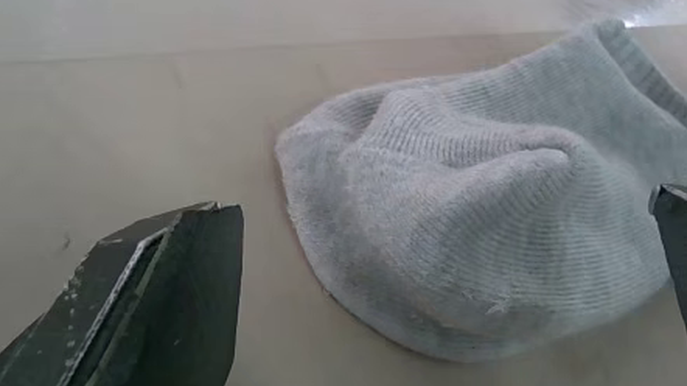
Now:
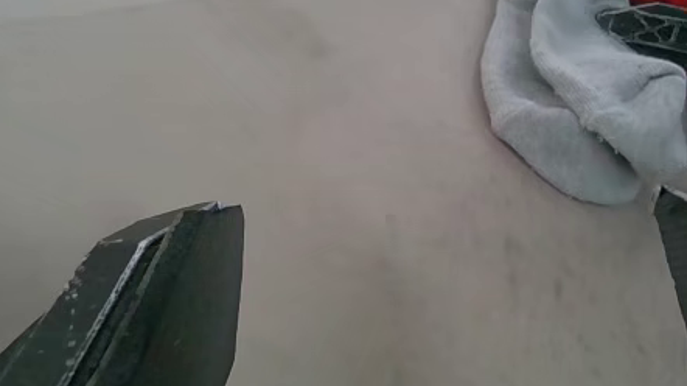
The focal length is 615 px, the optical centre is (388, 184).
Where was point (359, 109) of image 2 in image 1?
hidden
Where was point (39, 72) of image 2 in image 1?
[347, 82]
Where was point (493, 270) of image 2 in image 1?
hidden
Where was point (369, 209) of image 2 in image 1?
hidden
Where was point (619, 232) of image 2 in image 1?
out of view
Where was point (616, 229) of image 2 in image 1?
out of view
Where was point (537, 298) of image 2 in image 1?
out of view
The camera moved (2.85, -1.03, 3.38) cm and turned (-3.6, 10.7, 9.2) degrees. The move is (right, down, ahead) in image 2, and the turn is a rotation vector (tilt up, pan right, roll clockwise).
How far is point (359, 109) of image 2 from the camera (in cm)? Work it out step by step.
Same point in image 1: hidden, so can't triangulate
Depth ≈ 18.6 cm
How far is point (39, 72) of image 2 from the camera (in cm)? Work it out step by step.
Same point in image 1: (347, 82)
Lens distortion: small
Corrected for the turn = (347, 82) rotated by (3.6, -10.7, -9.2) degrees = (208, 56)
Disparity in x = 208 - 39 = 169 px
Pixels from centre = 208 - 388 = -180 px
Depth = (focal length × move right - pixels from centre × move ahead) / disparity = (615 × 2.85 - (-180) × 3.38) / 169 = (1752.75 - (-608.4)) / 169 = 2361.15 / 169 = 14.0 cm
